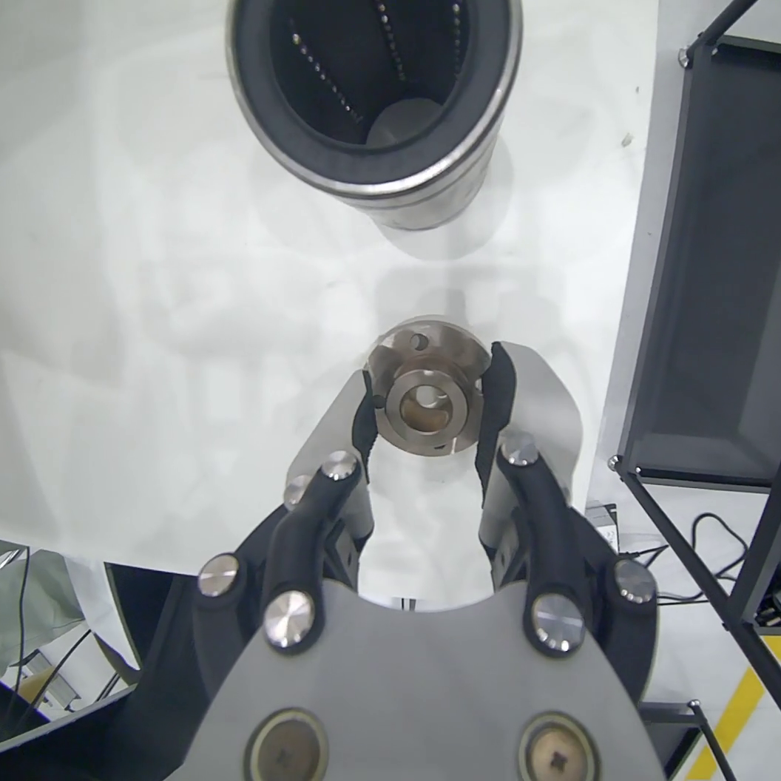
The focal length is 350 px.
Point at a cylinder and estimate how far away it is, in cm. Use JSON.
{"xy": [377, 112], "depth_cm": 11.6}
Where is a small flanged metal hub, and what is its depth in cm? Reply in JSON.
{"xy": [427, 399], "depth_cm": 11.9}
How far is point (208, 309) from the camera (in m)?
0.147
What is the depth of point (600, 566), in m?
0.070
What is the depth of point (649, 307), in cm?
69.5
